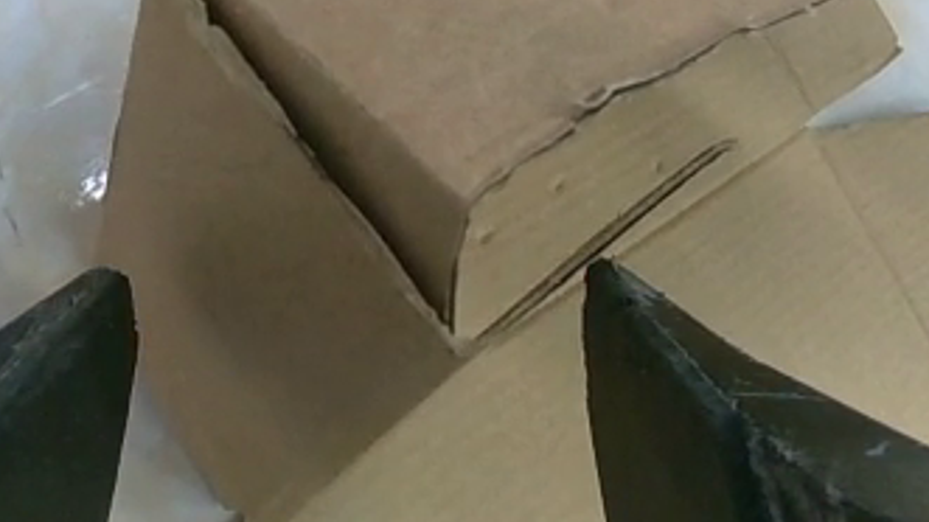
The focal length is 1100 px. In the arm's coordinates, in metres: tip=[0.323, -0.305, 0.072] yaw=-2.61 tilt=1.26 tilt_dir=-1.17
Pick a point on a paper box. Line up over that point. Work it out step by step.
Paper box: at (534, 40)
Going straight down, the gripper lands at: (352, 294)
Offset right in the image ≈ 0.000 m
Offset up in the image ≈ 0.015 m
Image right, in the arm's axes = (cos(yaw), sin(yaw)) = (cos(-2.61), sin(-2.61)) = (-0.862, -0.507)
Image up, in the arm's axes = (-sin(yaw), cos(yaw)) = (0.507, -0.862)
Move = offset right · image right + offset up · image up = 0.000 · (-0.862, -0.507) + 0.015 · (0.507, -0.862) = (0.008, -0.013) m
Target = tip + move = (0.323, -0.305) + (0.008, -0.013) = (0.331, -0.318) m
Length of the move = √(0.008² + (-0.013)²) = 0.015 m
Lined up before the move (within 0.02 m)? 0.015 < 0.02, so yes
